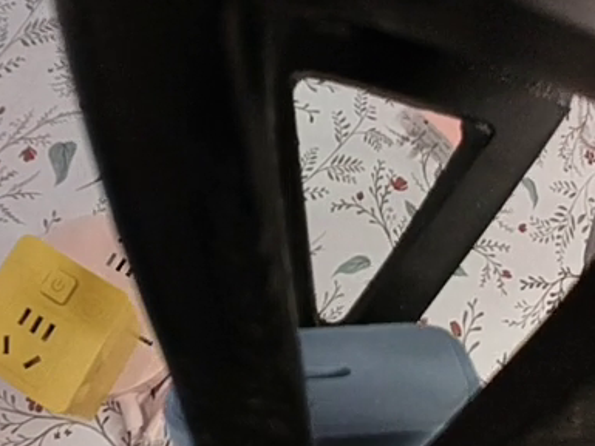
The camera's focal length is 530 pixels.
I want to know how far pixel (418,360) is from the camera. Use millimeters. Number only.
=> 68
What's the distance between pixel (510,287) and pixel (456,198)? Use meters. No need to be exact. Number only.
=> 0.29
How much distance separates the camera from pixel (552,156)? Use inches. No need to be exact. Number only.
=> 16
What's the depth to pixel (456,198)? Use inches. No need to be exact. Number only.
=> 3
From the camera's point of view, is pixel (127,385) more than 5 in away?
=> yep
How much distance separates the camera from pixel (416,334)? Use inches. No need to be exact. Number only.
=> 3
